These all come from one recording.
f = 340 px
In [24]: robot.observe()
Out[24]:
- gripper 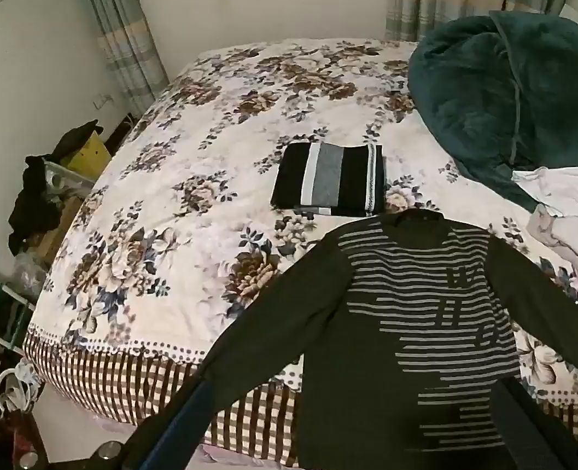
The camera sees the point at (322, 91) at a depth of 118.7 cm.
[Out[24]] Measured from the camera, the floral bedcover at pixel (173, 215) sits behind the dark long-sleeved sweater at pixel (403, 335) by 31.6 cm.
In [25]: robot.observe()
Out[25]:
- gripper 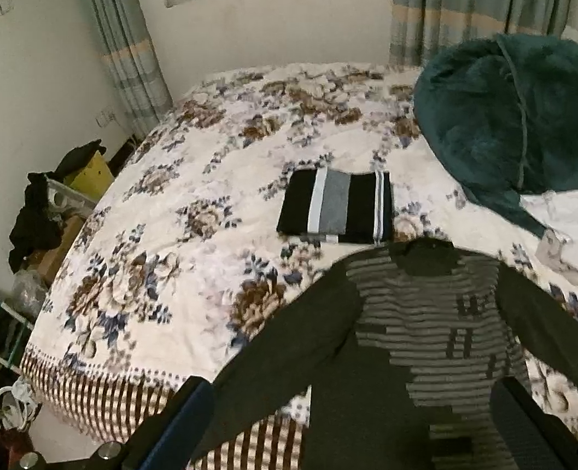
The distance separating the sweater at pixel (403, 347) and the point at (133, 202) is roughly 99.6 cm.
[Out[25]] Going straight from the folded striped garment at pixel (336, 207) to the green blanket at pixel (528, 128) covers 64.6 cm.
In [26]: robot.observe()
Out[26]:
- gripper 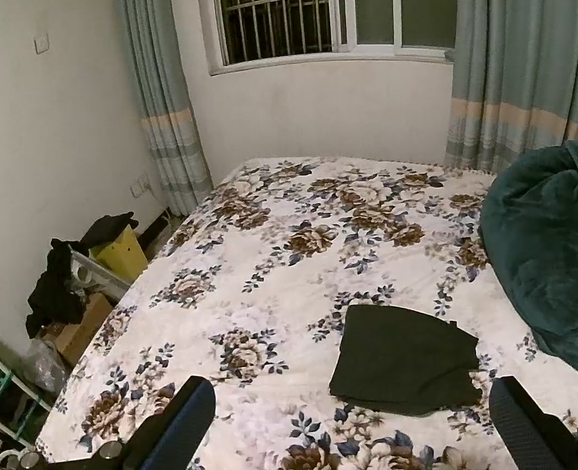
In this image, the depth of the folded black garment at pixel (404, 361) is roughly 64.0 cm.
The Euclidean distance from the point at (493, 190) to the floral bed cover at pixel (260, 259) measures 78.9 cm.
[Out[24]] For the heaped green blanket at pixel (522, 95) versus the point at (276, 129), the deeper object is the point at (276, 129).
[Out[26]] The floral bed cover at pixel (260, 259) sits 109.8 cm from the camera.
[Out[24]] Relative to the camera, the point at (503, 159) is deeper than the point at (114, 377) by 12.4 cm.
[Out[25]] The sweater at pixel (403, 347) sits 62.7 cm from the camera.
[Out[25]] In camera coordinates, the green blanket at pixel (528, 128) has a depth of 78.5 cm.
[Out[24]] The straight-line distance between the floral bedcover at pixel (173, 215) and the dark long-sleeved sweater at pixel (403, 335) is 71.2 cm.
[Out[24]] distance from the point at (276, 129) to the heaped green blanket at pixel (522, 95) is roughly 80.9 cm
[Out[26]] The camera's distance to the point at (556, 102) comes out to 107.0 cm.
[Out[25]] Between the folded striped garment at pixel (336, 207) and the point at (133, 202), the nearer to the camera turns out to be the folded striped garment at pixel (336, 207).
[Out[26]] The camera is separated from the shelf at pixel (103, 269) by 159.1 cm.
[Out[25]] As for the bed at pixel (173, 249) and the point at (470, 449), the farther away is the bed at pixel (173, 249).
